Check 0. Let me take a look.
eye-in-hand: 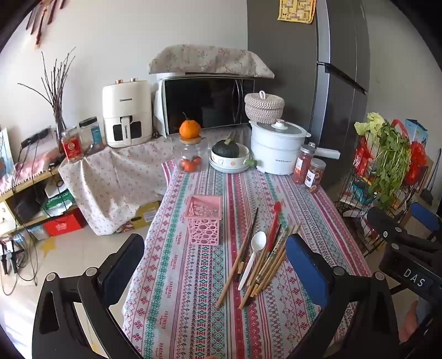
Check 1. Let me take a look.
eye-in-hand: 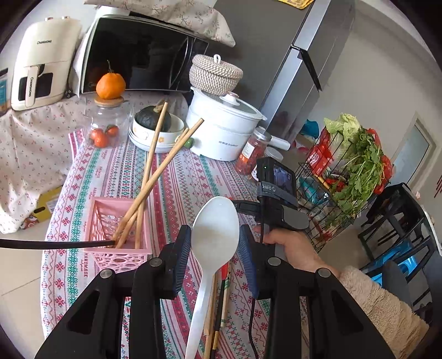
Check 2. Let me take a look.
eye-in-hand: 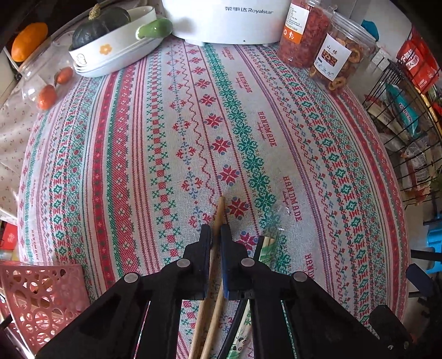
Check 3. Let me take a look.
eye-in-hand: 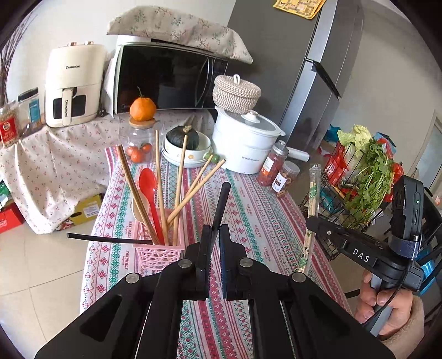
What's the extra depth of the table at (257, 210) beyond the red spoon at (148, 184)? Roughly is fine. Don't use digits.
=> Two hundred fifty-three millimetres
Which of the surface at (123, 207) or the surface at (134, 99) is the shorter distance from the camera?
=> The surface at (123, 207)
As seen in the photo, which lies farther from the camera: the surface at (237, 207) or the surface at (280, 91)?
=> The surface at (280, 91)
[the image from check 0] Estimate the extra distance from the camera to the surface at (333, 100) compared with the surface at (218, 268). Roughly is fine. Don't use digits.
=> Two hundred sixty-nine millimetres
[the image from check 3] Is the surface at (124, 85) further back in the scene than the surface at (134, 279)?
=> Yes
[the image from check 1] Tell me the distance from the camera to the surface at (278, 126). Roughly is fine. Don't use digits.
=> Seven hundred ninety-one millimetres
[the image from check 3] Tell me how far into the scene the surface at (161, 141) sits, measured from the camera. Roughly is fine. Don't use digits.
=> Five hundred fifty-one millimetres
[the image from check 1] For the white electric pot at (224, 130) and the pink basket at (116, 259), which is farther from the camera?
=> The white electric pot
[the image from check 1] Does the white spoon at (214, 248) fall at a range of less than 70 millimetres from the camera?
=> No
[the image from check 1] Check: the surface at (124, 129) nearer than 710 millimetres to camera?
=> Yes
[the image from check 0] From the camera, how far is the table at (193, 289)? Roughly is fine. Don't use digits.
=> Three hundred three millimetres
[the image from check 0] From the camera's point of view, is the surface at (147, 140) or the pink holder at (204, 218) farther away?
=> The surface at (147, 140)
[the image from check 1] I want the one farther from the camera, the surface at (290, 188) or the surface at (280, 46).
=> The surface at (280, 46)
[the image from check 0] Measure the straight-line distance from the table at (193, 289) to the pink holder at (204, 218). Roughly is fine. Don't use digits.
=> One hundred fifty-six millimetres
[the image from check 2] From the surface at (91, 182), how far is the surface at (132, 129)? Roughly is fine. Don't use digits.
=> Seventy millimetres
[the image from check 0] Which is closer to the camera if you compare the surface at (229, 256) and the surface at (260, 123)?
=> The surface at (229, 256)
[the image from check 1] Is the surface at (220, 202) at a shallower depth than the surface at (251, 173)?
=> Yes
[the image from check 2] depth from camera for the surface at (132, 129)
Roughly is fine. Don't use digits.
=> One hundred fifty-six millimetres
